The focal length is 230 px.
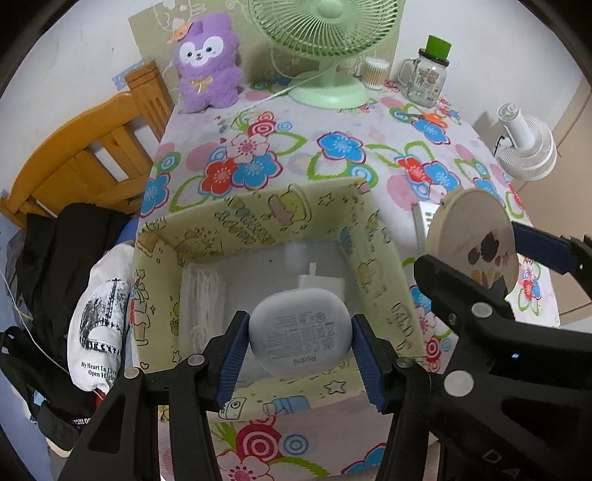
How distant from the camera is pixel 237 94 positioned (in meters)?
0.372

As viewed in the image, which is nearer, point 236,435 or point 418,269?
point 418,269

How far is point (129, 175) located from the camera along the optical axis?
0.528 metres

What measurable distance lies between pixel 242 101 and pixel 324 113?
0.176 meters

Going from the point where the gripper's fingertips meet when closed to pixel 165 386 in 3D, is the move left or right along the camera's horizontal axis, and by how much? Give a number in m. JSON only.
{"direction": "left", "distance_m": 0.047}

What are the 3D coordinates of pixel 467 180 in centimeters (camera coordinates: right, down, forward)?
(30.1, -13.8, 30.3)

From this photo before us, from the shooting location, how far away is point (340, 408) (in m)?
0.195

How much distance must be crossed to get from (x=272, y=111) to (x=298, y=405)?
0.444 meters

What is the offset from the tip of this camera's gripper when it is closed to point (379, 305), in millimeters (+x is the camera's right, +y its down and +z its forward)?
(66, 4, 43)

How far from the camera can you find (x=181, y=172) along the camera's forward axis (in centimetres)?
31.1

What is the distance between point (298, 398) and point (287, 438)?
0.123 metres

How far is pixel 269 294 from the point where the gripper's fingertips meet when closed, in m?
0.107

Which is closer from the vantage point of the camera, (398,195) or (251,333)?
(251,333)

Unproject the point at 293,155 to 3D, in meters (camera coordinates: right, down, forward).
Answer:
(-0.007, -0.153, 0.315)

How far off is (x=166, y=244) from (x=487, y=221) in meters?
0.244

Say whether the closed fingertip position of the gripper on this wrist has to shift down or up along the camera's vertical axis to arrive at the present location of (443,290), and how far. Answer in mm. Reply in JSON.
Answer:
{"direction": "up", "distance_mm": 22}

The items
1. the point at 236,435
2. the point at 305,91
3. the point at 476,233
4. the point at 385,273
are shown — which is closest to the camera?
the point at 476,233

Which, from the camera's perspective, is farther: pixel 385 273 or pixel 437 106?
pixel 437 106

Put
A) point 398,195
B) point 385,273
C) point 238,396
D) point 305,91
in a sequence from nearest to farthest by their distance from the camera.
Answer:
point 238,396 < point 385,273 < point 398,195 < point 305,91

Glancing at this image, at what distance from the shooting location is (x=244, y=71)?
389mm

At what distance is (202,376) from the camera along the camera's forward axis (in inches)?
2.69

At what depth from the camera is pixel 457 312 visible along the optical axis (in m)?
0.061

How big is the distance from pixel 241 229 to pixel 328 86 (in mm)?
382

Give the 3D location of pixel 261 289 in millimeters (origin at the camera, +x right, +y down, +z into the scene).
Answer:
(-39, 32, 235)

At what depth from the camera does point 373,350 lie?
81 millimetres

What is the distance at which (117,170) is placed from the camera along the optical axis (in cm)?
50.9

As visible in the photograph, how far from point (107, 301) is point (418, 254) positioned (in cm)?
57.6
